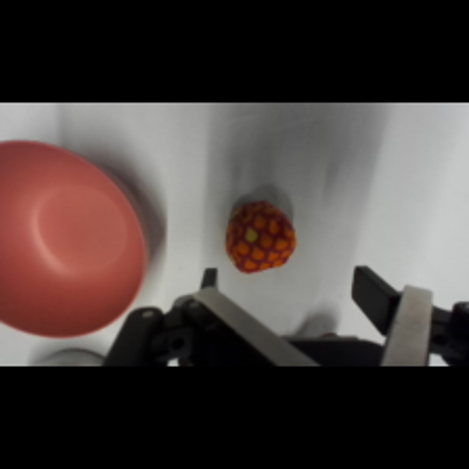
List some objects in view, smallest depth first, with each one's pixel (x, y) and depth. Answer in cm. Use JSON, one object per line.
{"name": "orange red textured ball", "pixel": [260, 237], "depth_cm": 20.8}
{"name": "pink bowl", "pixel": [74, 256], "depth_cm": 27.0}

